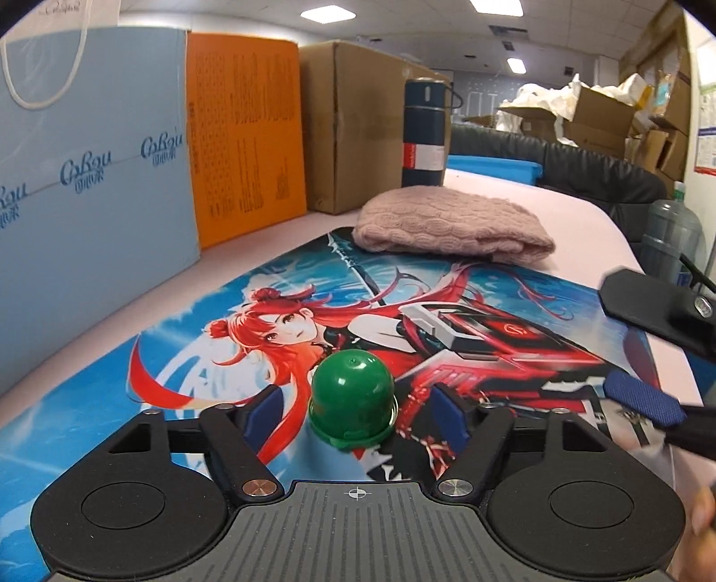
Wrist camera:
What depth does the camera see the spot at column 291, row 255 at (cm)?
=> 36.0
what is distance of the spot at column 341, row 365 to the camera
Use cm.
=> 15.8
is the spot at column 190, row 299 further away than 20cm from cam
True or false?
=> true
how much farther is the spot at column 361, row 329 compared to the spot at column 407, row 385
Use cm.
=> 4.9
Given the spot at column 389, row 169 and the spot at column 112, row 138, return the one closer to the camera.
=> spot at column 112, row 138
